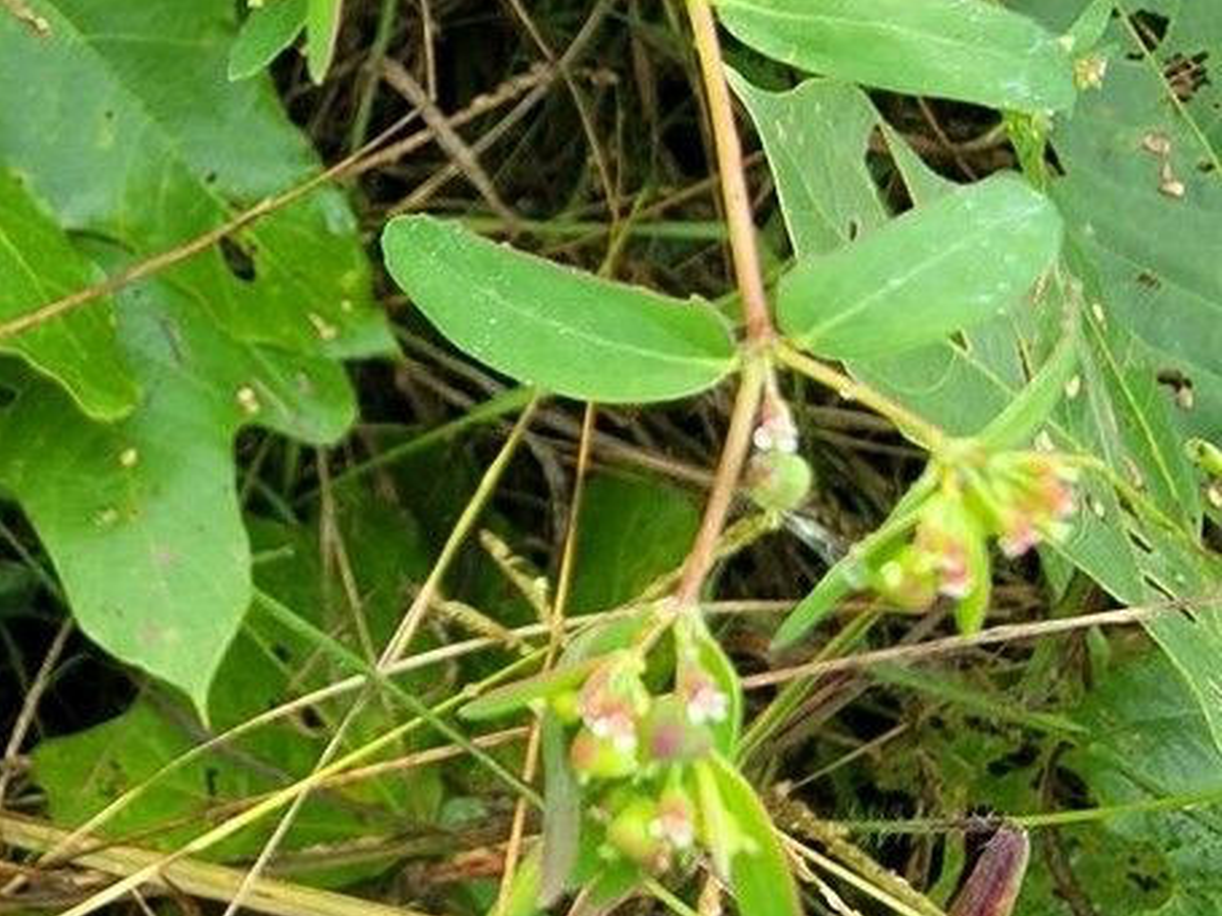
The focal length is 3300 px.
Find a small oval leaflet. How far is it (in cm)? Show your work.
Position in the image: (557, 318)
Edges: (385, 259), (723, 374)
Apparent size = √((723 - 385)² + (374 - 259)²) = 357 px
Physical size ≈ 2.4 cm
Depth = focal length × physical size / apparent size = 3300 × 2.4 / 357 = 22.2 cm
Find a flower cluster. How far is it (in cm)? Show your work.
Position in the image: (643, 756)
Edges: (635, 651), (648, 871)
Apparent size = √((648 - 635)² + (871 - 651)²) = 220 px
Physical size ≈ 1.4 cm
Depth = focal length × physical size / apparent size = 3300 × 1.4 / 220 = 21.0 cm
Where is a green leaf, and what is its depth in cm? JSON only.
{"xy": [138, 173], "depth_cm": 30.5}
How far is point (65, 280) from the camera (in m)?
0.295
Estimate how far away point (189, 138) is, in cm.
30.5
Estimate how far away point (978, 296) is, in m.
0.220
